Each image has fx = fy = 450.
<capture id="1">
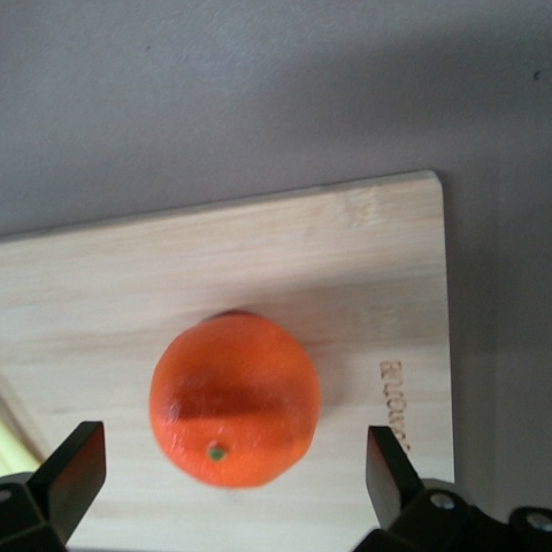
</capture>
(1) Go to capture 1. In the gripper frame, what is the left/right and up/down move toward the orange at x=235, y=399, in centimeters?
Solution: left 0.1 cm, then up 1.5 cm
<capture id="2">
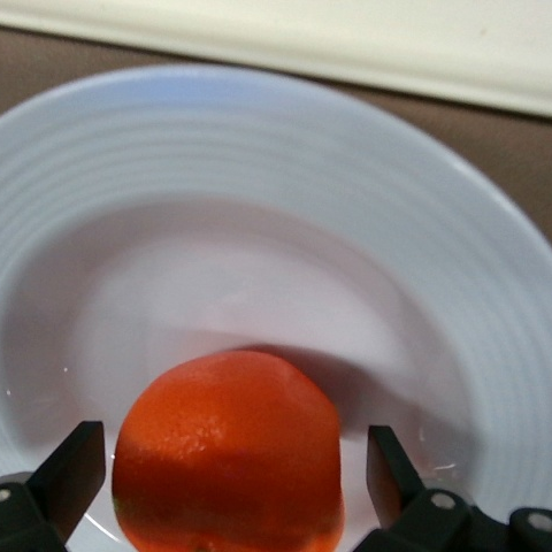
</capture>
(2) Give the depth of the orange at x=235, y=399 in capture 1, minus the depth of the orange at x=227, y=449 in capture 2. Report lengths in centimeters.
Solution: 6.0 cm
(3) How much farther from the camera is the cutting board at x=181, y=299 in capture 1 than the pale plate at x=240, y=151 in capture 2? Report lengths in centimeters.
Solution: 11.4 cm
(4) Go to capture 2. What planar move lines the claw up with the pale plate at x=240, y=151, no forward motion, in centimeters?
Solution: right 0.5 cm, then up 9.7 cm
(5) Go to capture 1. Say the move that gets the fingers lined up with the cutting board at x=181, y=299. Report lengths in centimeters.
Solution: left 3.1 cm, then up 4.8 cm
